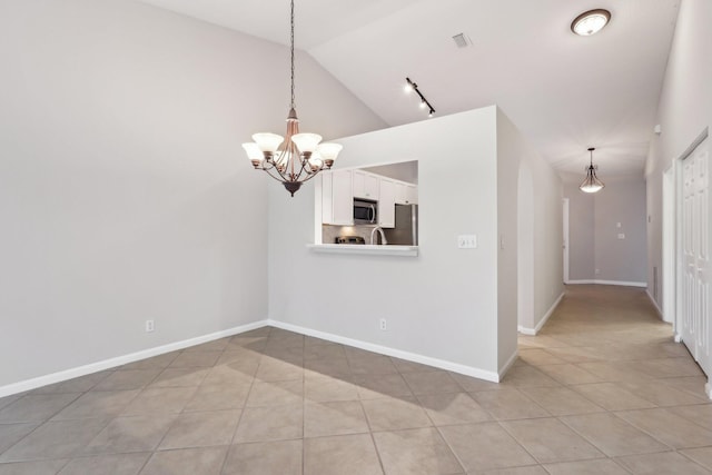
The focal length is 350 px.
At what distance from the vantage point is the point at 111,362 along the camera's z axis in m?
3.21

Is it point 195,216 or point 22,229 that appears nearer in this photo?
point 22,229

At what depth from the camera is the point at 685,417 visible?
2266 mm

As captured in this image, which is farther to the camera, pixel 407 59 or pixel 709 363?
pixel 407 59

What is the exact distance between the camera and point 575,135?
219 inches

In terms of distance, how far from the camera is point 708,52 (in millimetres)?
2562

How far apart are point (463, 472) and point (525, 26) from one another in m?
4.03

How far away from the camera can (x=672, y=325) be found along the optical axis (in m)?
4.48

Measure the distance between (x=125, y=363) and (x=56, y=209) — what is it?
4.97ft

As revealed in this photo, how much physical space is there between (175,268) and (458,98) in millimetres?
4337

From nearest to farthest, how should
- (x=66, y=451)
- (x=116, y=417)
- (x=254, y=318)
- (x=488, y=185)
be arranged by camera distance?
(x=66, y=451) → (x=116, y=417) → (x=488, y=185) → (x=254, y=318)

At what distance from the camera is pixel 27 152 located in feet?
8.98

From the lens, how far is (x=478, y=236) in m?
2.91

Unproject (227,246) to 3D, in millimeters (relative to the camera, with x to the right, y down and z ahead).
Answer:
(-1535, 106, 4141)

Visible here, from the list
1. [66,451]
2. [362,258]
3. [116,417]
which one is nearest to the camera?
[66,451]

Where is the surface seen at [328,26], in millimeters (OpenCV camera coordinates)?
(-333, -2581, 4230)

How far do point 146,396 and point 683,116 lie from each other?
5320mm

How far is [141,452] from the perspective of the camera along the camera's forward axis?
1957 millimetres

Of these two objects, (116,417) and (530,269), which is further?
(530,269)

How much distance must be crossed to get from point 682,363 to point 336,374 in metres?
3.21

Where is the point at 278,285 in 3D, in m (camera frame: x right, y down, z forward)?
(-0.99, 0.62, 4.46)

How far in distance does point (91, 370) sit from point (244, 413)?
5.66ft

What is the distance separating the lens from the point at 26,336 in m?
2.75
